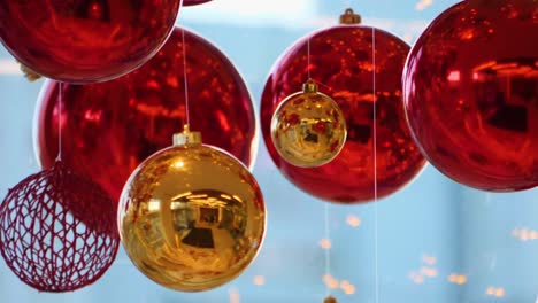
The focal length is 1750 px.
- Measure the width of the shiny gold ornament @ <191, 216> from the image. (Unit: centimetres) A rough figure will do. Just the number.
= 11
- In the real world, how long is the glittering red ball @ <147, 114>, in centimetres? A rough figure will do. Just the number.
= 18
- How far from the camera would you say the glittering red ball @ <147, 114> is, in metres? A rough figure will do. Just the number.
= 1.43
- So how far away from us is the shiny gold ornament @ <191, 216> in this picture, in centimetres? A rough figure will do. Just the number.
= 125
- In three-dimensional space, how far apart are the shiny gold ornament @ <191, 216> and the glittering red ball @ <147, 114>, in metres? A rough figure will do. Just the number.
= 0.20
